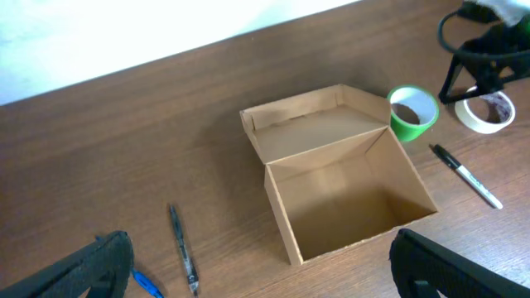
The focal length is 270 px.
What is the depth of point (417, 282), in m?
0.082
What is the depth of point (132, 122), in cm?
50.3
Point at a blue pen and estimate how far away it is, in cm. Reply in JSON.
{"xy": [146, 284], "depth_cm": 38.6}
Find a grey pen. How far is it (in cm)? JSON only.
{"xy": [440, 152], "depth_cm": 47.3}
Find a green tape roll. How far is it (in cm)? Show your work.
Location: (411, 99)
Opposite edges: (411, 85), (417, 137)
Apparent span = √((417 − 411)² + (137 − 85)²) = 52 px
Actual span ≈ 9.5 cm
Depth = focal length × actual span ÷ apparent span = 270 × 9.5 ÷ 52 = 49.3 cm
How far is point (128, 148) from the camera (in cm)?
48.2
